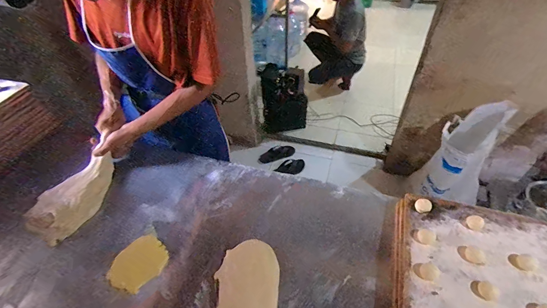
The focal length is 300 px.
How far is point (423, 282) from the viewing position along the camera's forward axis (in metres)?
0.559

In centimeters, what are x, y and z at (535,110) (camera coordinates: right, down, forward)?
(130.2, -21.8, 148.5)

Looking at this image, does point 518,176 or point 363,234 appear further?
point 518,176

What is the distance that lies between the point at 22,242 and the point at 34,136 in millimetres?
281

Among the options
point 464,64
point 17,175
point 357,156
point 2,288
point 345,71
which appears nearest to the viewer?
point 2,288

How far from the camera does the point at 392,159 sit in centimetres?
192.2

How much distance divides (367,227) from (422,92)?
4.102ft

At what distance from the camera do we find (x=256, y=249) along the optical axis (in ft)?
2.136

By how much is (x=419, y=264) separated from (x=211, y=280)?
16.18 inches

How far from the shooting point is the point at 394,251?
631mm

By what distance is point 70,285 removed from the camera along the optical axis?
2.013 feet

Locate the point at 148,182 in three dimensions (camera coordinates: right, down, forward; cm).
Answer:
(-33.5, 7.5, 80.0)

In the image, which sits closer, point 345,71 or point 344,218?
point 344,218

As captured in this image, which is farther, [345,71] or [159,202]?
[345,71]

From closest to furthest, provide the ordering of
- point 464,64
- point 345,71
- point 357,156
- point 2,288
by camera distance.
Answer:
point 2,288 → point 464,64 → point 357,156 → point 345,71

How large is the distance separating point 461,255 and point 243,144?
1736 millimetres

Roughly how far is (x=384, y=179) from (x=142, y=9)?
1.672 metres

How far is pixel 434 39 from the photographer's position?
4.920ft

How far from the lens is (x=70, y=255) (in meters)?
0.658

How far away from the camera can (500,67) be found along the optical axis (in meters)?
1.482

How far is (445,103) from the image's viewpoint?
165.6 centimetres

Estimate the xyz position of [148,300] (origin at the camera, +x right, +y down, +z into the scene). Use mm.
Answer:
(-244, 288, 586)

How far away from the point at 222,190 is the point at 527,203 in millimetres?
1448
